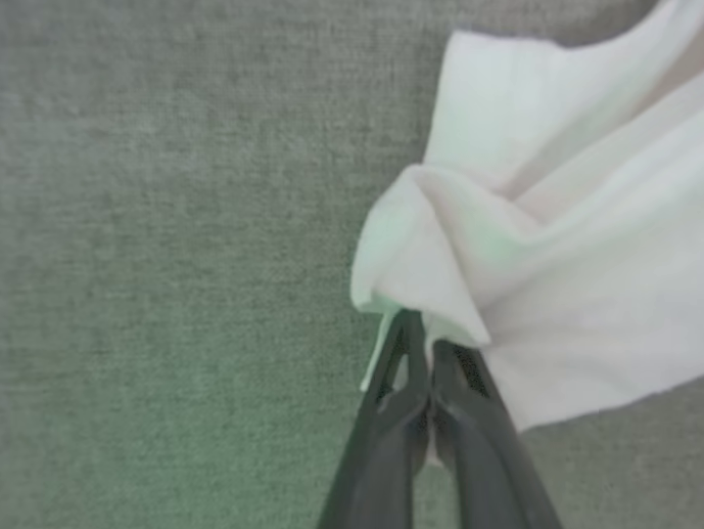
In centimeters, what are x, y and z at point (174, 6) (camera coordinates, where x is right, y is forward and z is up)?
(-3.5, 10.1, 5.0)

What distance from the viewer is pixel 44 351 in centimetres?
11.5

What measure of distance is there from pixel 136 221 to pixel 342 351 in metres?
0.050

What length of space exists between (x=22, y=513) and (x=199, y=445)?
43mm

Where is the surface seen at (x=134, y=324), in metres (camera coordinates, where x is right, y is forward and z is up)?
(-0.045, 0.113, -0.012)

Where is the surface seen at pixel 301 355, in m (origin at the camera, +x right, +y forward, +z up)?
(-0.011, 0.112, -0.020)

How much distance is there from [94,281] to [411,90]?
0.250 ft

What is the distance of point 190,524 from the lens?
0.119 metres

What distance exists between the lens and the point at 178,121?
0.105 metres

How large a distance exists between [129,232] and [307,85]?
0.154 ft

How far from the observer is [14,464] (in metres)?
0.120

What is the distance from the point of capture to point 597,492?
0.121m

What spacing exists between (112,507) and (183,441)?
0.023 meters

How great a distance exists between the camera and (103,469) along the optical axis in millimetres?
119

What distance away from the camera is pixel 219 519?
0.389 feet

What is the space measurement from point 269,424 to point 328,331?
0.080ft

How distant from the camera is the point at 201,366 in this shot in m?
0.113

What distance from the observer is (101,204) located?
0.109 meters
